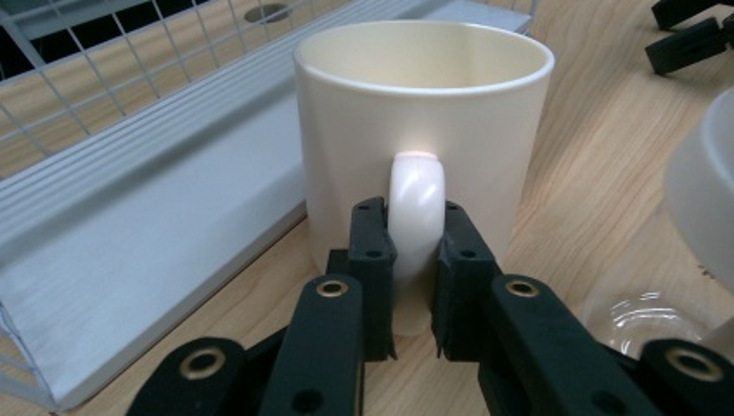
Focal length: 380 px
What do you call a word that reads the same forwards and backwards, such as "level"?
It is called a palindrome.

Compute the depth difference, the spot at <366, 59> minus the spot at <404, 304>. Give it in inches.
3.2 inches

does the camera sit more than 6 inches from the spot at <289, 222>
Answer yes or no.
yes

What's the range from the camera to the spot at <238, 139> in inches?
9.0 inches

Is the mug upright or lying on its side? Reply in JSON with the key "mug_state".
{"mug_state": "upright"}

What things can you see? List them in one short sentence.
I can see a mug, my black gripper fingers, a pale ridged panel, a white wire grid, a clear object, some black parts and a wood-grain table.

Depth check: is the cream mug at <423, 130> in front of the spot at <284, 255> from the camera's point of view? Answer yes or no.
yes

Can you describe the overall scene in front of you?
My black gripper is at the handle of a cream mug standing on a wood-grain tabletop. To the left are a pale, flat panel with a ridged edge and a white wire grid, and at the right edge is part of a clear, rounded object. Some black jointed parts show in the top right corner.

